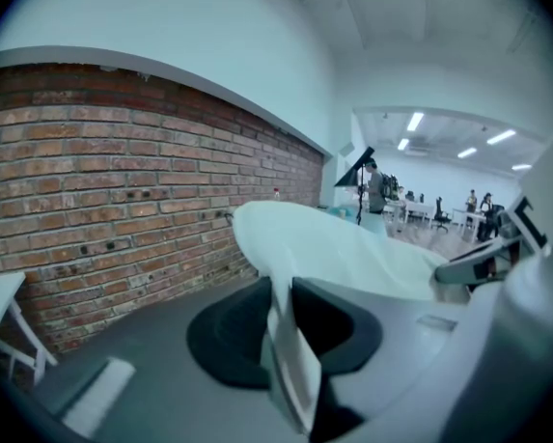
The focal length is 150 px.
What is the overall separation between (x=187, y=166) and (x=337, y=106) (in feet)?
6.647

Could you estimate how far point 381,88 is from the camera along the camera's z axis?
1.148 meters

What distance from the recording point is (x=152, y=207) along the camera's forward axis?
18.47 inches

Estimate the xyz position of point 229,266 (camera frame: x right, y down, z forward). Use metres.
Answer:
(-0.293, 0.286, 0.872)

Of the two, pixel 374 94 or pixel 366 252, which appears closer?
pixel 366 252

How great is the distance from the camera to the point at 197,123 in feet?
1.689

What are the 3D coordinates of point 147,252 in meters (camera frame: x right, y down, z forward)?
(-0.530, 0.139, 0.482)

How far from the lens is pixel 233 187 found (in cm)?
77.4

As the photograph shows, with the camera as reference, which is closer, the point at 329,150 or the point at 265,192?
the point at 265,192

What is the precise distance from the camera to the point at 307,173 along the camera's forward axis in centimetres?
147.9

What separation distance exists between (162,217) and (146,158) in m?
0.243

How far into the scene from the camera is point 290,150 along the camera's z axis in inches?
45.03

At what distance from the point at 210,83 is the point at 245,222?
64.7cm

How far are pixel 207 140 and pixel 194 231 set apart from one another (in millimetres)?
439

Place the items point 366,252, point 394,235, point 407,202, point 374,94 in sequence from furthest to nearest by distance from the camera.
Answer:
1. point 407,202
2. point 394,235
3. point 374,94
4. point 366,252

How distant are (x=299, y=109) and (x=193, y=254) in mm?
1190

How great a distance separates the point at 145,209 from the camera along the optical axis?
0.449 m

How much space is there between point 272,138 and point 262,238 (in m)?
1.006

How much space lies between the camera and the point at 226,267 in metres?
0.857

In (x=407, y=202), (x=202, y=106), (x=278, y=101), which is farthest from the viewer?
(x=407, y=202)

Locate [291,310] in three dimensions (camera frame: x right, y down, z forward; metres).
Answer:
(0.011, 0.067, 0.102)

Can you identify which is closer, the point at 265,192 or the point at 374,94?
the point at 265,192

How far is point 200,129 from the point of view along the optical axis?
1.762ft
